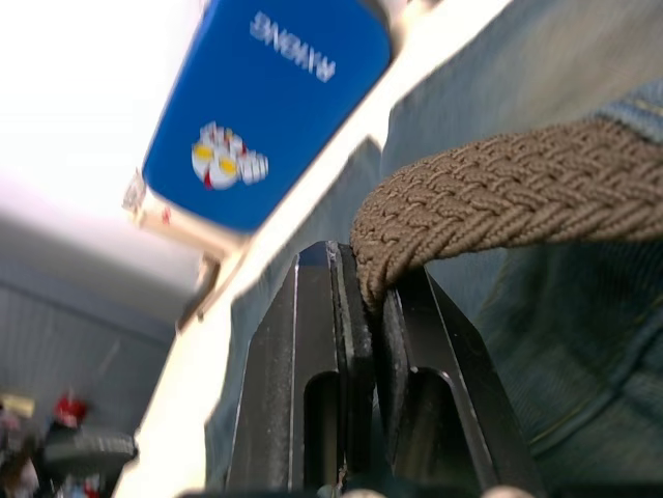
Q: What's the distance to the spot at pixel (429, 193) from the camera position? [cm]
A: 7.0 cm
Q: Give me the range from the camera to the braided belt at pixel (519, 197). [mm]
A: 63 mm
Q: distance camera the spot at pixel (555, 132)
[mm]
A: 69 mm
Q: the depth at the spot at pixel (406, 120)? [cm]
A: 34.4 cm
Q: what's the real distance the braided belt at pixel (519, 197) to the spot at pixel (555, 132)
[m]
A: 0.016 m
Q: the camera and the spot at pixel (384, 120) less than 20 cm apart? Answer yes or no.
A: no
